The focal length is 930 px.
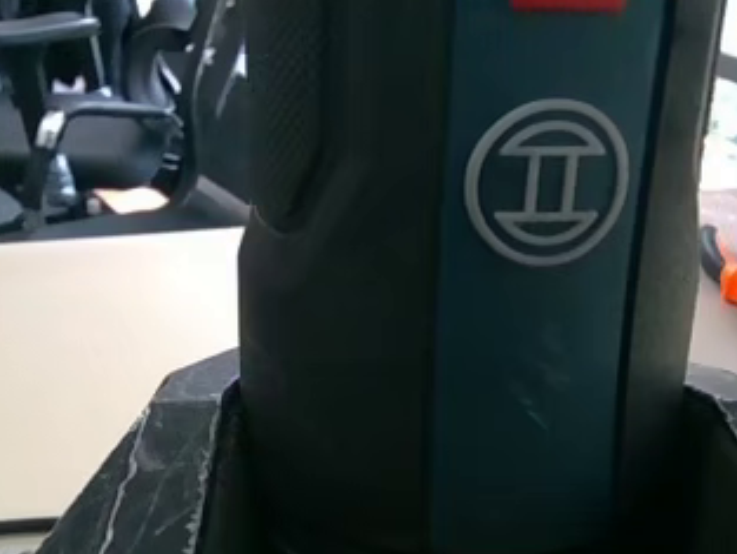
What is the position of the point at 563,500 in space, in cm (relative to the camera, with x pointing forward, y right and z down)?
(7.1, 1.5, 1.7)

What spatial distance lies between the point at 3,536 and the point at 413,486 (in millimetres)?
334

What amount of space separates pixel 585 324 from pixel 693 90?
18 millimetres

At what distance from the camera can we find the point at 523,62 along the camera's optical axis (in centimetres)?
6.0

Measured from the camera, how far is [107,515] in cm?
6.6

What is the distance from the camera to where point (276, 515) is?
0.255 feet

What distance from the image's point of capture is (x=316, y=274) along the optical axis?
0.066 metres

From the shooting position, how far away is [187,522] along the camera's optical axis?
6.4 cm

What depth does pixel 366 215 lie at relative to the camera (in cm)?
6.3

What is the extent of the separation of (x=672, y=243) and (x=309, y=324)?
0.089 ft

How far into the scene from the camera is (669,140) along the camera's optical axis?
64mm

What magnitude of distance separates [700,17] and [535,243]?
1.9cm

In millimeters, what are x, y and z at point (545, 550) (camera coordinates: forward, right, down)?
(72, 14, 21)

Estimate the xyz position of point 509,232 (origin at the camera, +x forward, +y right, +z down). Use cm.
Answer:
(6.3, 1.0, -0.3)

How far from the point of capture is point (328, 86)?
0.062 m

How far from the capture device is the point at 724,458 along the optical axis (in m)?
0.072
